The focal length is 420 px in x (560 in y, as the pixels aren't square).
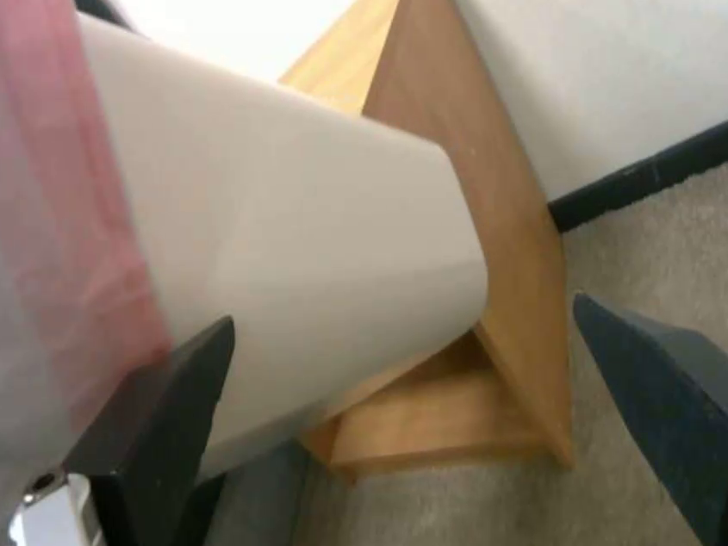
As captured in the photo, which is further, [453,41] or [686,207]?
[686,207]

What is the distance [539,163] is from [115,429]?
705 mm

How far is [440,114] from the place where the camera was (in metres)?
0.45

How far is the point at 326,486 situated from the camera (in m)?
0.80

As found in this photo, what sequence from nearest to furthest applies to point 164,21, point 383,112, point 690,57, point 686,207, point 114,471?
1. point 114,471
2. point 383,112
3. point 690,57
4. point 686,207
5. point 164,21

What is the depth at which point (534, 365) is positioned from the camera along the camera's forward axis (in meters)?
0.51

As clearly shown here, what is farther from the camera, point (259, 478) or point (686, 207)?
point (259, 478)

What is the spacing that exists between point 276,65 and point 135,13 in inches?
9.59

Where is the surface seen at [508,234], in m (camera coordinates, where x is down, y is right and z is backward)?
(-0.037, 0.186, -0.537)

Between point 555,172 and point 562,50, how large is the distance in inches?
6.34

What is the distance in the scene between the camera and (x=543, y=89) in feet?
2.00

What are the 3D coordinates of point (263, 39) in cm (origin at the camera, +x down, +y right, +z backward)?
(-27.9, -16.0, -67.1)

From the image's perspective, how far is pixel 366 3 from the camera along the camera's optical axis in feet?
1.77

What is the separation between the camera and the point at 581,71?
58.2 centimetres

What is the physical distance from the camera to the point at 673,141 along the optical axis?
60.6cm

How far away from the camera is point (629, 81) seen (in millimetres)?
572

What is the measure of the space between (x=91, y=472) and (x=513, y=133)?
26.21 inches

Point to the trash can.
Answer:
(304, 248)
